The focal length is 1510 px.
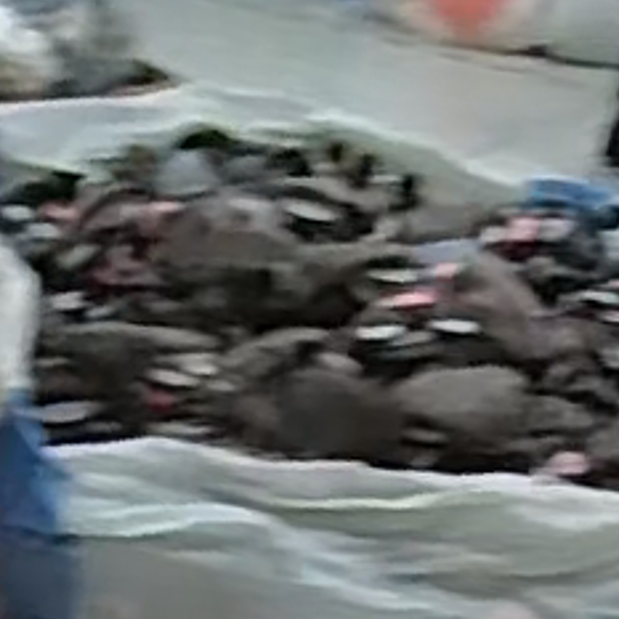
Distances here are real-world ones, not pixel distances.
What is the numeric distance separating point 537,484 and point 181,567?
39.7 centimetres

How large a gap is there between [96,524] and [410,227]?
0.912 metres

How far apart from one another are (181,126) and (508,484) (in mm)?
895

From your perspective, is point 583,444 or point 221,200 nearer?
point 583,444

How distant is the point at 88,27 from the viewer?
2.583m

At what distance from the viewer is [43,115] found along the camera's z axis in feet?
6.992

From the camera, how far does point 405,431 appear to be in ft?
5.591

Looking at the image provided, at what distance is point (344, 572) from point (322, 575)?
60 mm

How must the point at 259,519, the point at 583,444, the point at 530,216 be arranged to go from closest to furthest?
the point at 259,519, the point at 583,444, the point at 530,216

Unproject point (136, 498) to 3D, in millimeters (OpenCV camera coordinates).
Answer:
(-168, 183, 1468)

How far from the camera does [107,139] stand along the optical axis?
7.174 ft

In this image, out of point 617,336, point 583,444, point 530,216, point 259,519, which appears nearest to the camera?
point 259,519

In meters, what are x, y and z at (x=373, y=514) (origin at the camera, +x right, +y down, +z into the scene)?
(0.068, 0.219, 1.613)

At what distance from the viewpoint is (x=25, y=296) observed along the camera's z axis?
63.49 inches

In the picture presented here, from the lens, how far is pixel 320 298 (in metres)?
1.781

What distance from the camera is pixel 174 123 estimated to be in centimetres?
228.8

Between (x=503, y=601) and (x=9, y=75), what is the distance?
4.513 feet

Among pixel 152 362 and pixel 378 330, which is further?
pixel 378 330

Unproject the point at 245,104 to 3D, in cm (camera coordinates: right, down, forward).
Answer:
(-9.9, -31.9, 238.7)

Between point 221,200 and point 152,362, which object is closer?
point 152,362

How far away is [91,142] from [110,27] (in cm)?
52.8

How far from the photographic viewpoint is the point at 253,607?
1509 millimetres

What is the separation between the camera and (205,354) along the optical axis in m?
1.621
